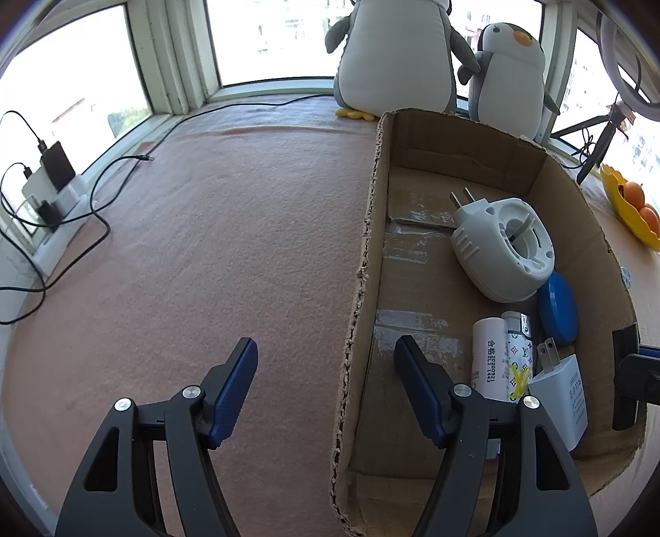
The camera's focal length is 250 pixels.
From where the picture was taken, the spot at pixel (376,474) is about nine centimetres away.
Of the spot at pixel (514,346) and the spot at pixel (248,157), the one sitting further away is the spot at pixel (248,157).
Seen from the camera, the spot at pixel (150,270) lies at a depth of seventeen centimetres.
